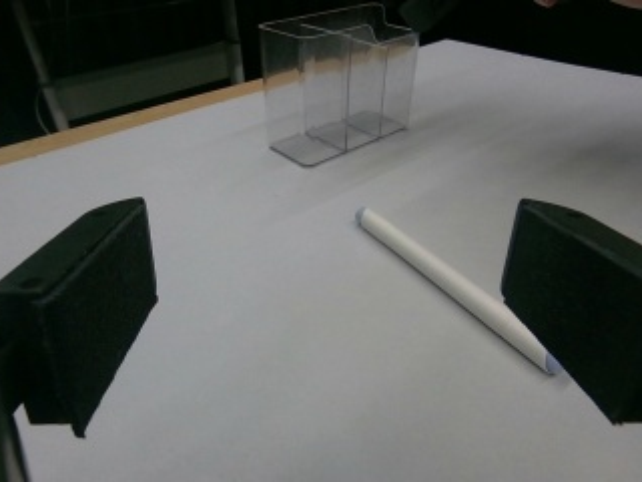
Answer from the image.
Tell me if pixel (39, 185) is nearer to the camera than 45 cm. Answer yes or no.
yes
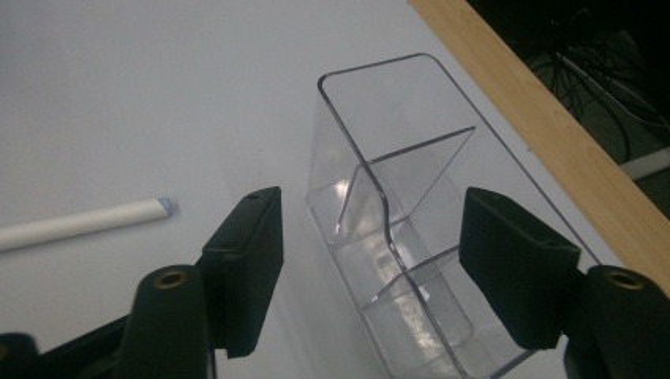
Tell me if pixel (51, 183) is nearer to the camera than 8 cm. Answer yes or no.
no
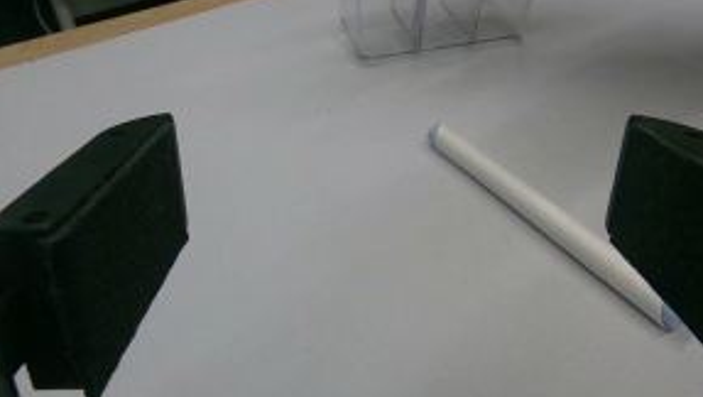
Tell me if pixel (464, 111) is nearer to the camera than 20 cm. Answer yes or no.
no
